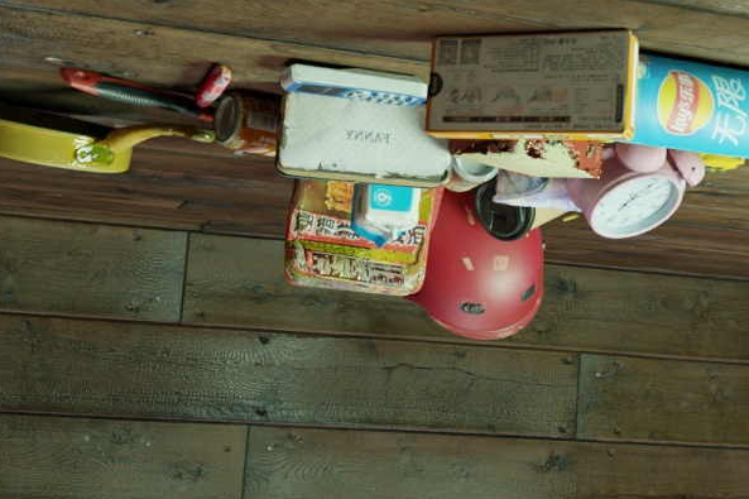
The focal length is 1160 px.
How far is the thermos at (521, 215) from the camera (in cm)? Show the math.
Edge pixels: (473, 203), (569, 203)
Real span across the view ≈ 11.9 cm
Apparent span = 569 - 473 = 96 px
Distance from the camera = focal length * real span / apparent span = 1160 * 11.9 / 96 = 143.8 cm
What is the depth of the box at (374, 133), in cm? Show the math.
Edge pixels: (278, 134), (449, 152)
Real span across the view ≈ 16.5 cm
Apparent span = sqrt((449 - 278)^2 + (152 - 134)^2) = 172 px
Distance from the camera = focal length * real span / apparent span = 1160 * 16.5 / 172 = 111.3 cm
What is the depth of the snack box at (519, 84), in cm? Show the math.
Edge pixels: (428, 85), (636, 88)
Real span across the view ≈ 15.2 cm
Apparent span = sqrt((636 - 428)^2 + (88 - 85)^2) = 208 px
Distance from the camera = focal length * real span / apparent span = 1160 * 15.2 / 208 = 84.8 cm
